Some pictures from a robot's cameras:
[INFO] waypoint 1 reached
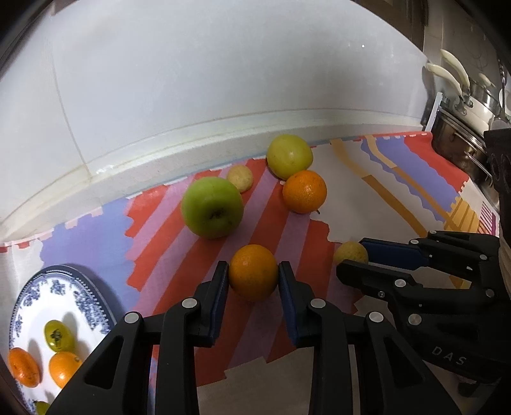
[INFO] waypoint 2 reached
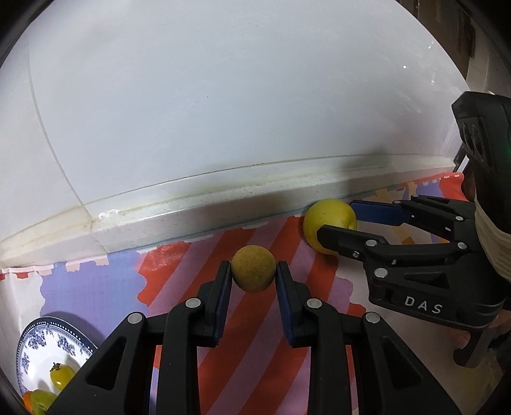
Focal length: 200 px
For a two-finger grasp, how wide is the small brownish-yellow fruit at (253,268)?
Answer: 1.0 inches.
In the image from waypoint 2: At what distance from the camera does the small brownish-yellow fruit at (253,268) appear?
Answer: 4.2 inches.
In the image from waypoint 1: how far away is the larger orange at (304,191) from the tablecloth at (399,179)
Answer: 7.6 inches.
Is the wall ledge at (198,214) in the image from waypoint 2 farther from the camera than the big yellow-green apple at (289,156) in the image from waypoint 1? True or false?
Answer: False.
